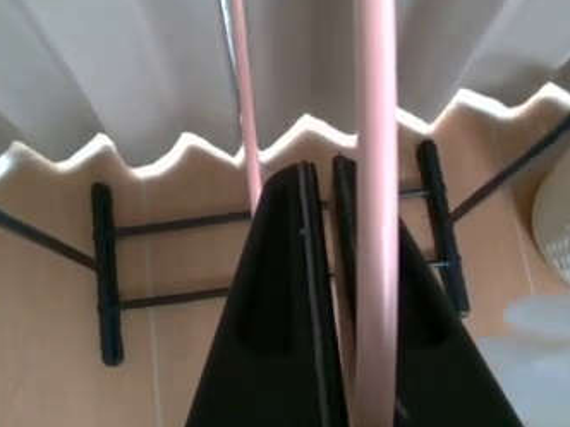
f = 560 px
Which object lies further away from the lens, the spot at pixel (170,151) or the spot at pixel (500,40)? spot at pixel (170,151)
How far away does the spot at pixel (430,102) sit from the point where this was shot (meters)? 1.20
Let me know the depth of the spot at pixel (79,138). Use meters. 1.25
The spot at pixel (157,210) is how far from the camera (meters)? 1.29
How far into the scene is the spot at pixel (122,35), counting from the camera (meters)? 0.85
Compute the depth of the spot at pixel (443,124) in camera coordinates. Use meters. 1.35
